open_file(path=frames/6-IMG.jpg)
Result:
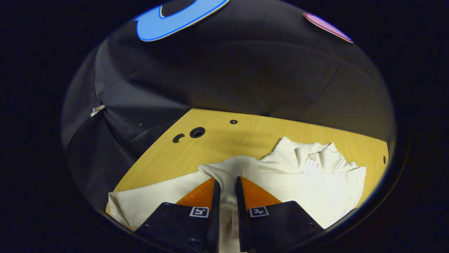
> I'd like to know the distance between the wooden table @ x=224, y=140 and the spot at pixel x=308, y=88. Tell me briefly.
Approximately 26.5 cm.
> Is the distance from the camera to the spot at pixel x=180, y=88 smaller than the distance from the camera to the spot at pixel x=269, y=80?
nope
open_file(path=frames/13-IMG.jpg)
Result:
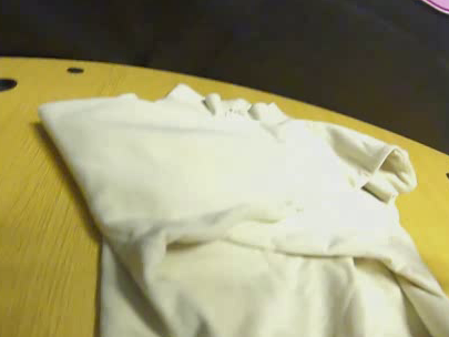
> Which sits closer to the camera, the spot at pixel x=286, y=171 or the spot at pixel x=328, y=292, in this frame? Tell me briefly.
The closer one is the spot at pixel x=328, y=292.
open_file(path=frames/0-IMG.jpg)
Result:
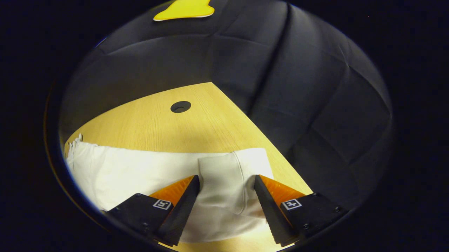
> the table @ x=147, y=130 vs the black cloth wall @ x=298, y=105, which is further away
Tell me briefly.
It would be the black cloth wall.
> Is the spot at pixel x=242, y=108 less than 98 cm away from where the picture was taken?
yep
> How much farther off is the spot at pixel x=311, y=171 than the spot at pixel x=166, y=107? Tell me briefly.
The spot at pixel x=311, y=171 is 11.5 cm farther back.
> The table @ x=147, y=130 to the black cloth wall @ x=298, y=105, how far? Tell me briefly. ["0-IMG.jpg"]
That's roughly 44.0 cm.
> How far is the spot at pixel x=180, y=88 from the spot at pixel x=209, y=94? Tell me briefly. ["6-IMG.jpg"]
roughly 10.6 cm
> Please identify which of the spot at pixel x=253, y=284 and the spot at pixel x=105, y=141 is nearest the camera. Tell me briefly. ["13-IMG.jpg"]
The spot at pixel x=253, y=284 is closer to the camera.
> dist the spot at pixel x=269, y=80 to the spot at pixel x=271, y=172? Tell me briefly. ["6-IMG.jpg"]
About 22.5 cm.
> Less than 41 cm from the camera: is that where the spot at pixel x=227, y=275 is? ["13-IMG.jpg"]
yep
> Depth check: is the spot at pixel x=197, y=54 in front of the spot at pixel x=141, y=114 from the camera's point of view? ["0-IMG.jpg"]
nope
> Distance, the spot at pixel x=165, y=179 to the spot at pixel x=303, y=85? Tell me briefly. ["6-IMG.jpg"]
I'd say 41.1 cm.
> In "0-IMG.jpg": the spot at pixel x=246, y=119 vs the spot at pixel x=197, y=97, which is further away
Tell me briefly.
The spot at pixel x=197, y=97 is more distant.
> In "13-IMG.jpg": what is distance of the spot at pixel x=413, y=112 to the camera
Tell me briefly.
Close to 65.3 cm.
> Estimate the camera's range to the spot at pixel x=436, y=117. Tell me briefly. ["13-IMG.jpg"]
The camera is 66.3 cm from the spot at pixel x=436, y=117.
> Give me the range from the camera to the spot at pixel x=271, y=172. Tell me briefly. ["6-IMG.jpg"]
Close to 19.0 cm.
